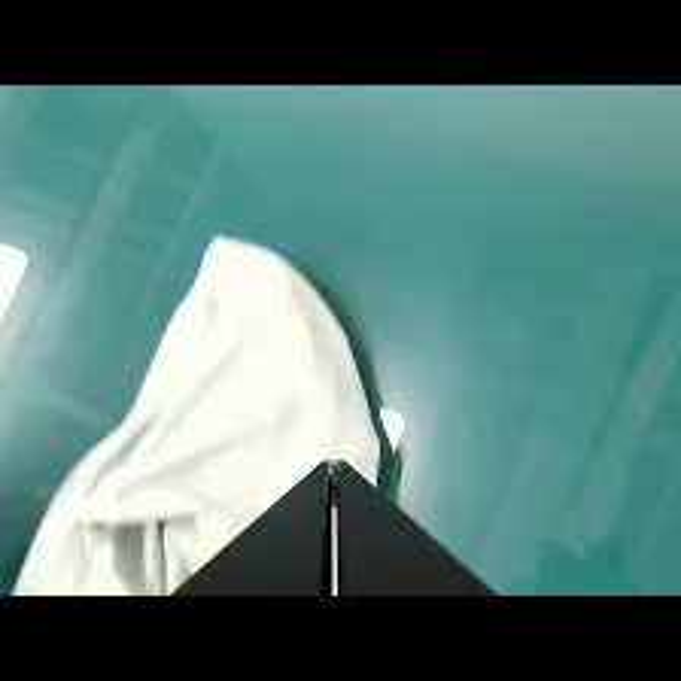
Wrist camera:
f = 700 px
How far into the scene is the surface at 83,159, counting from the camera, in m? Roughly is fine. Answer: The surface at 83,159 sits about 0.60 metres away.
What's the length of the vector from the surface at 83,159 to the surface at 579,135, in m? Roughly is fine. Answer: I'd say 0.40 metres.
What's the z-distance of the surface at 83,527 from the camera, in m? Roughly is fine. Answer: That's 0.50 metres.
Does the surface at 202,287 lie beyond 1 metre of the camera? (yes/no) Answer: No.
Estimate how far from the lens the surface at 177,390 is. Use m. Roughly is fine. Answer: Depth: 0.50 metres.
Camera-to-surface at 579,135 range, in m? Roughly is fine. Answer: Somewhere near 0.45 metres.
